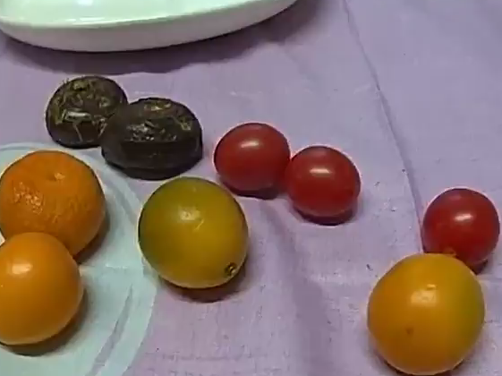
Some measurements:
Suppose the fingers open to 9 centimeters. Is the dark brown fruit @ (151,136) narrow enough to slip between them?
Yep
Does the dark brown fruit @ (151,136) have to shift right or left so it's in the horizontal middle of the photo?
Right
